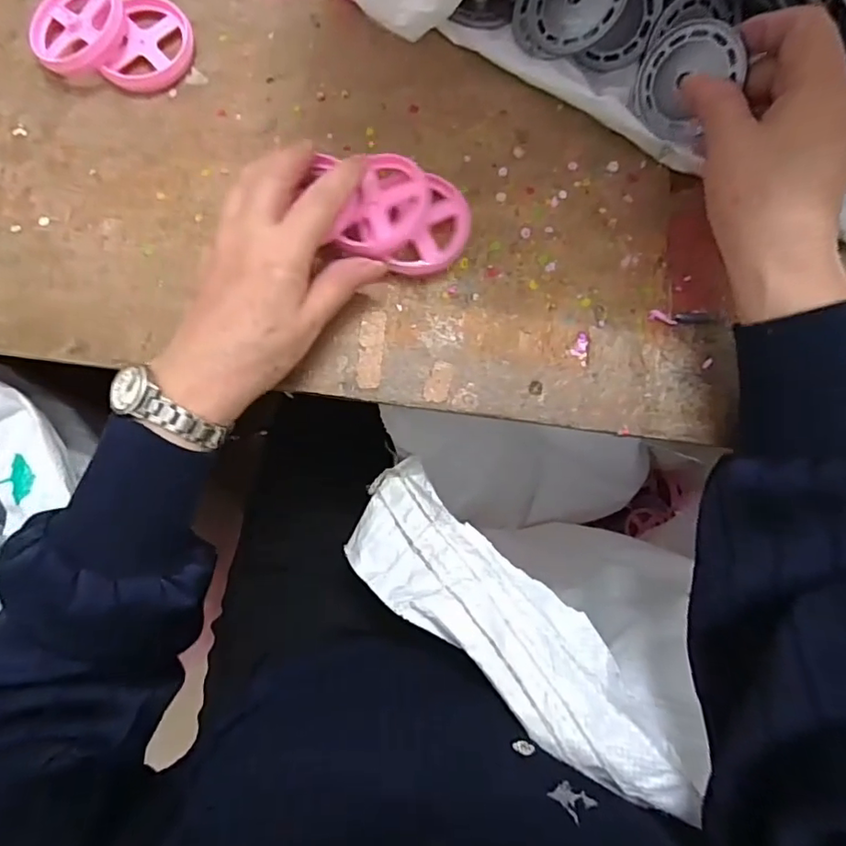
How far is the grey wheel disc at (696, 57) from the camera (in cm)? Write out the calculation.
Opposite edges: (736, 28), (647, 128)
Real size ≈ 7.7 cm
Size in pixels = √((736 − 647)² + (128 − 28)²) = 134 px
Focal length ≈ 560 px
Distance = focal length × real size ÷ size in pixels = 560 × 7.7 ÷ 134 = 32.2 cm
